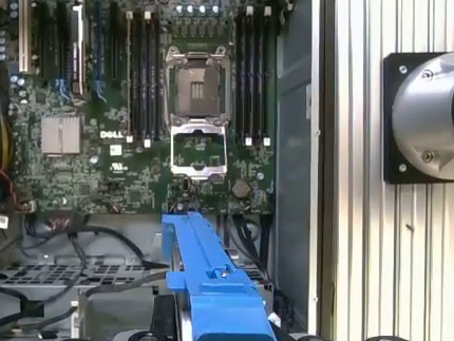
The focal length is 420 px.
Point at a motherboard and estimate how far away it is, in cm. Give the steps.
Location: (139, 68)
Opposite edges: (8, 83), (275, 83)
Apparent span = 275 - 8 = 267 px
True span ≈ 30.9 cm
Depth = focal length * true span / apparent span = 420 * 30.9 / 267 = 48.6 cm
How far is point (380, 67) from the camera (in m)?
0.52
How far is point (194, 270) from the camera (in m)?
0.14
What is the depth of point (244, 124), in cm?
49.0
